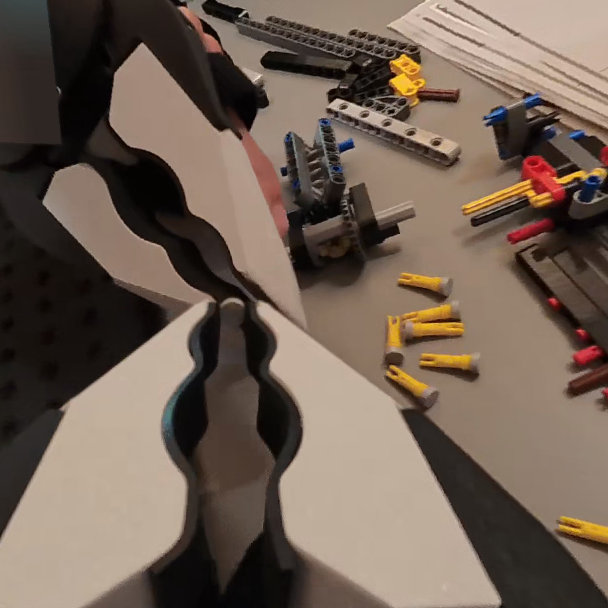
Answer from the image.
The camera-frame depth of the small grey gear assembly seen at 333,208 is 259 millimeters.
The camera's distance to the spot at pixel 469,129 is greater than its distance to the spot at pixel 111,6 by 115 millimeters.
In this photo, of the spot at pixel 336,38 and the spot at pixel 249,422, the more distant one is the spot at pixel 336,38.
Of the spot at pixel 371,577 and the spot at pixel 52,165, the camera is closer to the spot at pixel 371,577.
